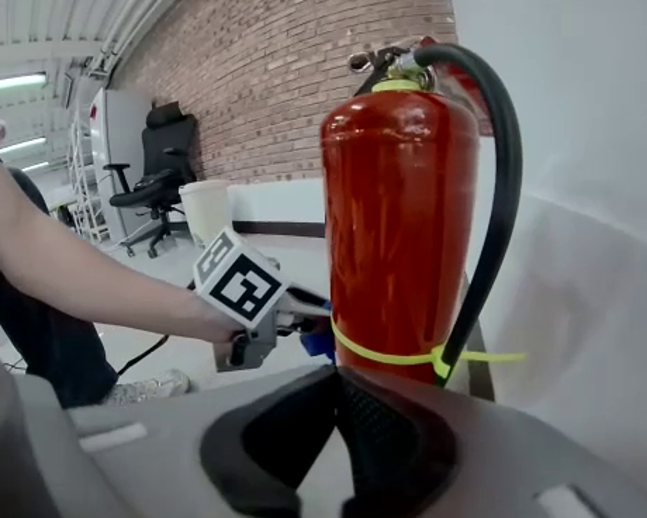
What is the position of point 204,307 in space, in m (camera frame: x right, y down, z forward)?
(-0.130, 0.052, 0.215)

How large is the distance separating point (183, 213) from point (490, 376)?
1946 mm

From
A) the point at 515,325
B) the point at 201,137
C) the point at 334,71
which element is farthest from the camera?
the point at 201,137

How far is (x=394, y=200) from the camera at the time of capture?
0.125 meters

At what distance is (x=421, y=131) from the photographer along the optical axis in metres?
0.104

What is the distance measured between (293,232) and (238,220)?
51.4 centimetres

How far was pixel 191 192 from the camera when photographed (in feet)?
3.643

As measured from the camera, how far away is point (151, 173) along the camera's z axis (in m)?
1.367

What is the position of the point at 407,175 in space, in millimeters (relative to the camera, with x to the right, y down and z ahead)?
(50, -51, 117)

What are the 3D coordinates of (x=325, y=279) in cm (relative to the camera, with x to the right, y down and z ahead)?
(0.7, 7.5, 77.1)

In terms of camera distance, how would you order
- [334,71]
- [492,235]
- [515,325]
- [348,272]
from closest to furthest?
[492,235] < [348,272] < [515,325] < [334,71]

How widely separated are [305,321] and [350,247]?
0.148 metres

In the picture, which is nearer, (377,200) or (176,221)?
(377,200)

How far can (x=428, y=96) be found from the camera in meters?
0.104

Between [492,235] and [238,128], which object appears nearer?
[492,235]

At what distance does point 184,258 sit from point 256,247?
17.26 inches

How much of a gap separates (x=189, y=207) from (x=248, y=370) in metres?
1.133

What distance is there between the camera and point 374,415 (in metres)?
0.073

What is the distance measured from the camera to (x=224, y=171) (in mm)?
1501

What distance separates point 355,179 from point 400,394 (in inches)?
4.81

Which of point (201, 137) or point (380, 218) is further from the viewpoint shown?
point (201, 137)

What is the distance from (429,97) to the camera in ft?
0.340

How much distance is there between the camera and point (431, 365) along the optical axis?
6.32 inches
